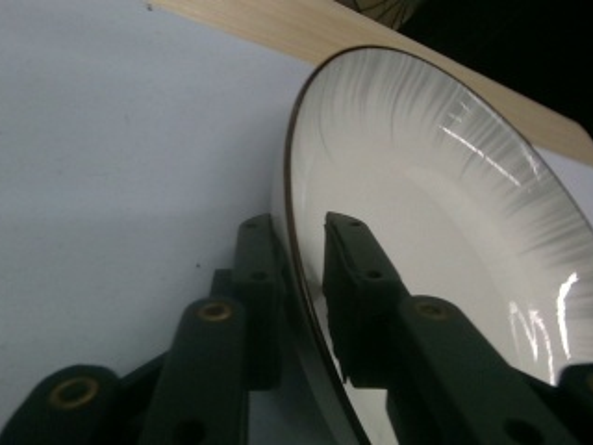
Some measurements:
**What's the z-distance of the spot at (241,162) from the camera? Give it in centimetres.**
12.4 cm

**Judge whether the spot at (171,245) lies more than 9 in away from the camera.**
nope

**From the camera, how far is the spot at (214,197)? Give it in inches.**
4.4 in

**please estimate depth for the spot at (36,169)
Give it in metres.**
0.085 m

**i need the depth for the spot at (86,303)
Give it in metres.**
0.080 m

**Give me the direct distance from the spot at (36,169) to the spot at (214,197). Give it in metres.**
0.044 m

